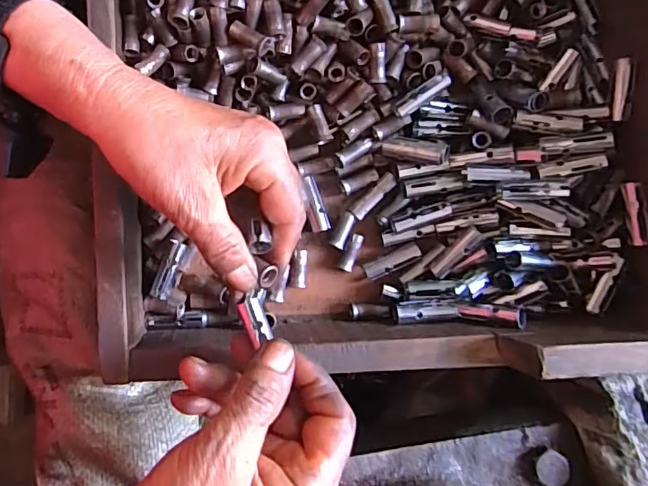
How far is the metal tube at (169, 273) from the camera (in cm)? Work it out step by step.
Edges: (183, 238), (157, 300)
Real span ≈ 4.2 cm
Span in pixels = √((183 − 157)² + (300 − 238)²) = 67 px
Focal length ≈ 510 px
Distance = focal length × real span / span in pixels = 510 × 4.2 / 67 = 32.0 cm
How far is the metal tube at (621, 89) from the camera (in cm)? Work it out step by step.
Edges: (624, 57), (619, 122)
Real span ≈ 3.8 cm
Span in pixels = √((624 − 619)² + (122 − 57)²) = 65 px
Distance = focal length × real span / span in pixels = 510 × 3.8 / 65 = 29.8 cm
